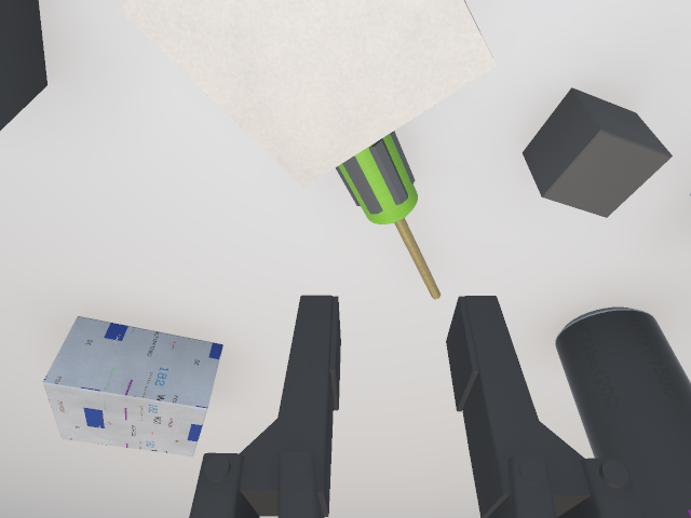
Which sits further from the lens, the screwdriver near (387, 193) or the surface at (134, 264)? Answer: The surface at (134, 264).
depth of the block near (593, 154)
Give it in meters. Answer: 0.135 metres.
How much deeper does the can near (633, 401) sit in the image than the surface at (384, 35) (meters)? Answer: 0.115 metres.
Which one's further back, the surface at (341, 137) or the box near (132, 386)? Answer: The box near (132, 386).
